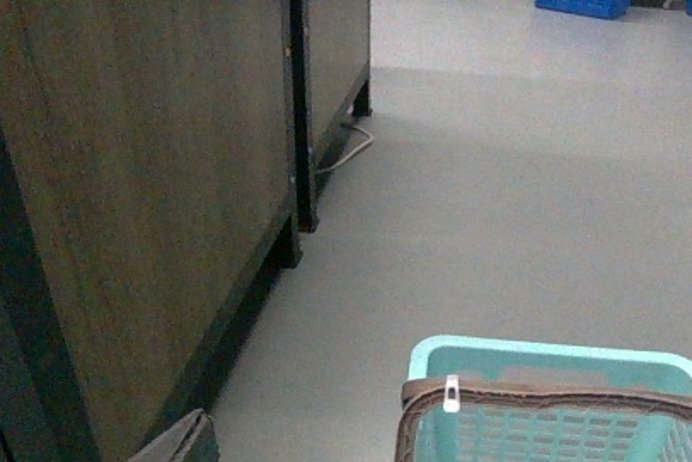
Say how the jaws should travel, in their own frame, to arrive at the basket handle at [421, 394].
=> Using the gripper's own axes, the move from the fingertips to the basket handle at [421, 394] is 0.3 inches to the left, 8.6 inches down and 11.4 inches forward.
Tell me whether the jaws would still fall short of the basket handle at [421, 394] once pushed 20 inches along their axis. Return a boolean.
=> false
